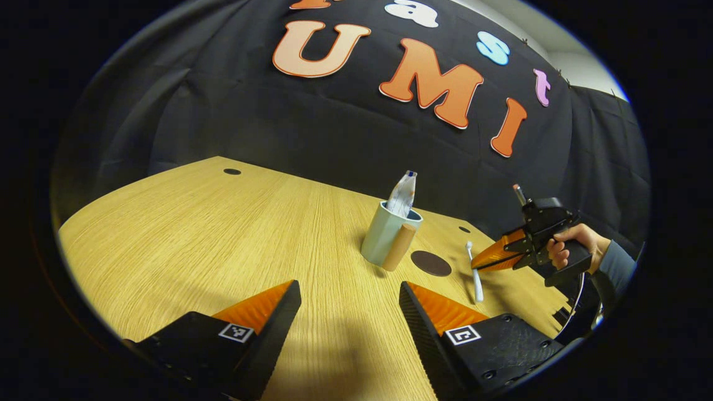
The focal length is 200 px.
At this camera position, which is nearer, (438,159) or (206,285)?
(206,285)

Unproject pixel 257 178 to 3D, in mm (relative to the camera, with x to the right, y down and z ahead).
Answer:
(-298, -75, 550)

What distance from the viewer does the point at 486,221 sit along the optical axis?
33.93 inches

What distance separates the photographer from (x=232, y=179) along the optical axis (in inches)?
18.51

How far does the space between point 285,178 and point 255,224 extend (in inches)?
13.75

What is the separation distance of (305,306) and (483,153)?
2.863ft

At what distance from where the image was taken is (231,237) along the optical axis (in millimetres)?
257

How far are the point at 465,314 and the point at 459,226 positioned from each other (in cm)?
75.4

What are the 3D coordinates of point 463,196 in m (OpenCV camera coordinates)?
(0.471, -0.017, 0.793)

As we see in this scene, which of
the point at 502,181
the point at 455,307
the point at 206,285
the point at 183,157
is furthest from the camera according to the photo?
the point at 502,181

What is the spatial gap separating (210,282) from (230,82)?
2.491 ft

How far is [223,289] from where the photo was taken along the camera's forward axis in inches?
6.47

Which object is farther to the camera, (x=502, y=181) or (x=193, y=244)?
(x=502, y=181)

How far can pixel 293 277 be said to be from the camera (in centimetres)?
23.5

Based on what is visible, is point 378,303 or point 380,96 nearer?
point 378,303

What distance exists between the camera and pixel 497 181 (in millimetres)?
772

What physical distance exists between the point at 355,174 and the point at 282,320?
2.135 ft

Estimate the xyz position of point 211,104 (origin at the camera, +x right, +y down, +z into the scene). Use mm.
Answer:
(-516, -393, 497)

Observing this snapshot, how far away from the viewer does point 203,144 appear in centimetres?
55.1

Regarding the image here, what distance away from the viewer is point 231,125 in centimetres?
59.3

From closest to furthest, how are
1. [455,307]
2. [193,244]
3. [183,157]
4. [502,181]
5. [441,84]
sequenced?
[455,307], [193,244], [183,157], [441,84], [502,181]

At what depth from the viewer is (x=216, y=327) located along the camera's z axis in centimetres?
5.9

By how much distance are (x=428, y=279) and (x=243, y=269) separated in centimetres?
30.8
